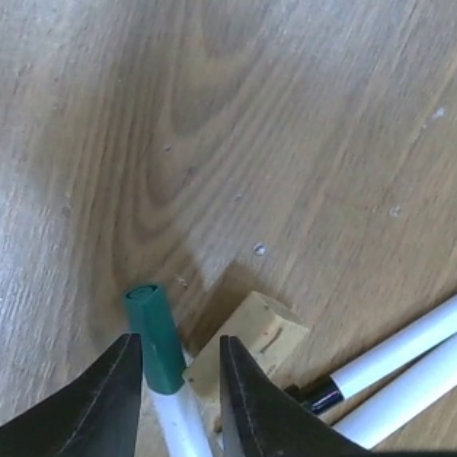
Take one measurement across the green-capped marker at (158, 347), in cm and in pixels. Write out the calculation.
True span ≈ 3.2 cm
Opposite edges: (140, 287), (173, 393)
Span in pixels = sqrt((173 - 140)^2 + (393 - 287)^2) = 111 px
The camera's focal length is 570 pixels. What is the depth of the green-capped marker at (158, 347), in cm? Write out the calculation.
Depth = focal length * true span / span in pixels = 570 * 3.2 / 111 = 16.4 cm
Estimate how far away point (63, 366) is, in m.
0.168
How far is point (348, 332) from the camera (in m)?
0.181
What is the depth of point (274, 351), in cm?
16.4
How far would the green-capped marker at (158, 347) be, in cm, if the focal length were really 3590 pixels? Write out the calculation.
Depth = focal length * true span / span in pixels = 3590 * 3.2 / 111 = 103.5 cm
